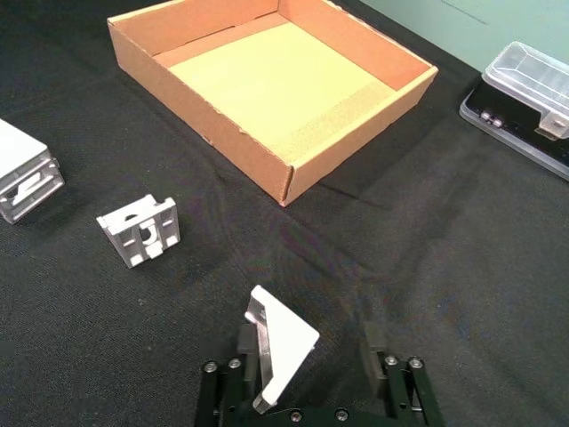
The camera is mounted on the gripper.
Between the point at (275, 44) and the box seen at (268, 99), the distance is 3.6 inches.
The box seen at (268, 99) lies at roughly 12.2 inches from the camera.
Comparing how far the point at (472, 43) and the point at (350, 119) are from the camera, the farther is the point at (472, 43).
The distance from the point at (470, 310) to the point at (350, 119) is 7.2 inches.
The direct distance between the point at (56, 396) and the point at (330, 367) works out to 5.4 inches.
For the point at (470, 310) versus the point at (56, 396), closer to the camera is the point at (56, 396).
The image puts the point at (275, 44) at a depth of 14.2 inches.
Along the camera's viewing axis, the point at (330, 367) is 7.6 inches out.
